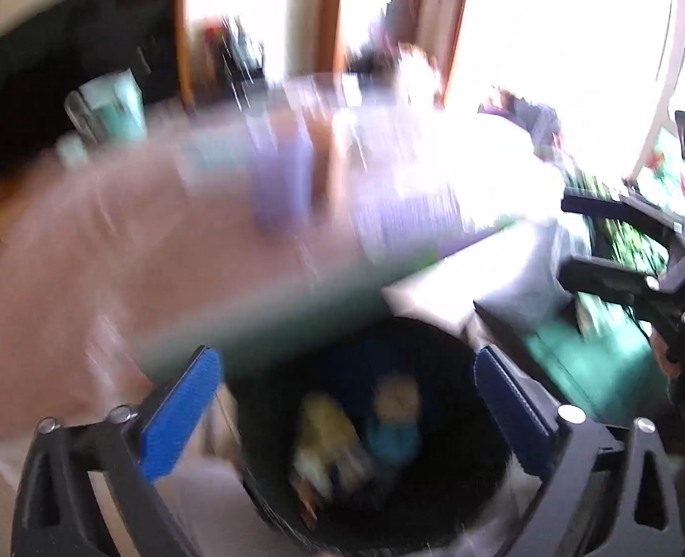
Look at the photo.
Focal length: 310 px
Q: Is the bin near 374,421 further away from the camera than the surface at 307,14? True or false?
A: False
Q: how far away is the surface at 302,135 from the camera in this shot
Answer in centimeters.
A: 17.9 cm
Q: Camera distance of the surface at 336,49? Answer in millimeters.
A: 1389 mm
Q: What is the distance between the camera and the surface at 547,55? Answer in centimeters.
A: 179.6 cm
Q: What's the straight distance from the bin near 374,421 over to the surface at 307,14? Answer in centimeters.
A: 204.4 cm
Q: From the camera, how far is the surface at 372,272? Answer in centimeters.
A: 17.3 cm
